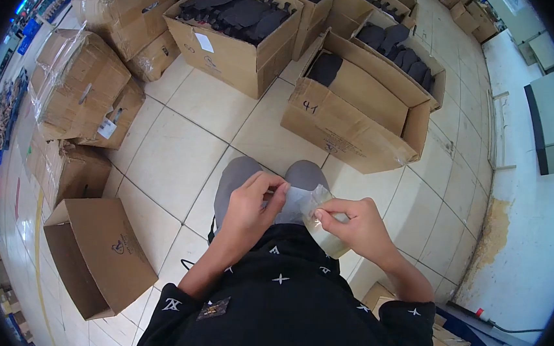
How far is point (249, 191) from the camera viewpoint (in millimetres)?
259

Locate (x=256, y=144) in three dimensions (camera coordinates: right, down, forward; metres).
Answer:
(-0.085, -0.120, 0.828)

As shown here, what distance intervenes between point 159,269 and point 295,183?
2.447ft

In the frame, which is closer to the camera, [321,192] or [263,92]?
[321,192]

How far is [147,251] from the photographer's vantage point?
2.431 feet

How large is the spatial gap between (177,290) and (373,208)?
1.217ft

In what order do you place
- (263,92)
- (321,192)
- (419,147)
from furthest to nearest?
(263,92) → (419,147) → (321,192)

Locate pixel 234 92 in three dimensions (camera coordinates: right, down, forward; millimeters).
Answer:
(-190, -364, 837)

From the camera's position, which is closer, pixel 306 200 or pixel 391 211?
pixel 306 200

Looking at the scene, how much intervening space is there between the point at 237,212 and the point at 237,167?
48.8 centimetres

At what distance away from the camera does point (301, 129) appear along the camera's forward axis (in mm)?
754

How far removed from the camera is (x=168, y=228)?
2.532 ft

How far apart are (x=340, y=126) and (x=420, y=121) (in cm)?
31.5

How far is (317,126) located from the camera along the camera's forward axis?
66.4 cm

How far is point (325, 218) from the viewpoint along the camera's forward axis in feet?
0.89

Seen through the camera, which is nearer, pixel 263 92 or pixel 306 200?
pixel 306 200

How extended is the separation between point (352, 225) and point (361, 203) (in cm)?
3.3

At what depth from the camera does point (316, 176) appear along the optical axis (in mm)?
734

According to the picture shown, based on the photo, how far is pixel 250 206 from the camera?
25.6cm

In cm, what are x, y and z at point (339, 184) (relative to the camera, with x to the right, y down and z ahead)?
(27.3, 5.1, 84.4)

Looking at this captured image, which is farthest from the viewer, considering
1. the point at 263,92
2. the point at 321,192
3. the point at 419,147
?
the point at 263,92

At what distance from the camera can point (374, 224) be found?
0.24 metres

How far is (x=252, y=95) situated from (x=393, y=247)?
31.06 inches
